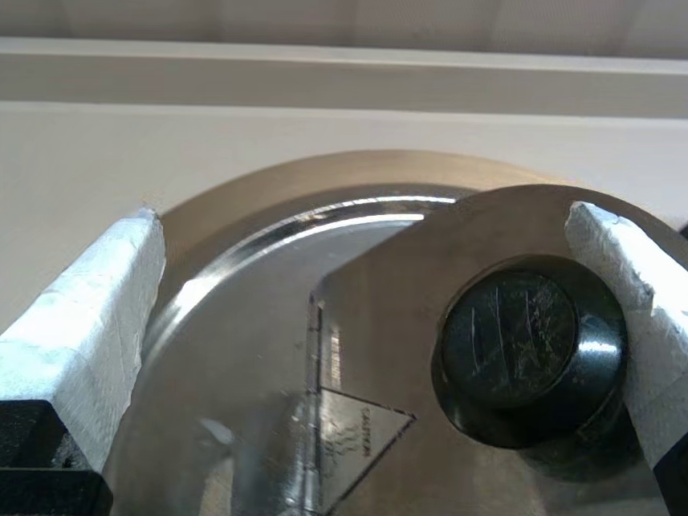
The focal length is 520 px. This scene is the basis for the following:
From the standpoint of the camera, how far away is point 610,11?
0.971ft

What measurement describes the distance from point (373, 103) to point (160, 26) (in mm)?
131

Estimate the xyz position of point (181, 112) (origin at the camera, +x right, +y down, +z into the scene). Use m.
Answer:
(-0.092, -0.082, 0.289)

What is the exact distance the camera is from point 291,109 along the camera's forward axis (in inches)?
11.79

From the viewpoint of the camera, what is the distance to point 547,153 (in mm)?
290

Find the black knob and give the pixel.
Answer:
(523, 351)

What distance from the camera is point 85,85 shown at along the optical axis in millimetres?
283

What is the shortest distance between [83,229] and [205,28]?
0.473 feet

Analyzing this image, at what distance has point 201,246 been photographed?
21.2 centimetres

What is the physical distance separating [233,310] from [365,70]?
0.163 metres

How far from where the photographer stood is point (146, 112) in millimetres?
287

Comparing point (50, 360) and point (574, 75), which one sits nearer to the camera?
point (50, 360)

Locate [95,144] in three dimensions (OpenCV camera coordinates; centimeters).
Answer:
(-13.0, -5.9, 26.5)

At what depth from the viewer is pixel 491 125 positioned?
30.2cm

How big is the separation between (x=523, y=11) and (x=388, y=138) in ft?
0.345

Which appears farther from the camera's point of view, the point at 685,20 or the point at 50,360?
the point at 685,20

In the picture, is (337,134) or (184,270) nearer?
(184,270)

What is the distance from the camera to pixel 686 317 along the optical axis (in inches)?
3.39

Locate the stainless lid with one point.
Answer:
(254, 375)
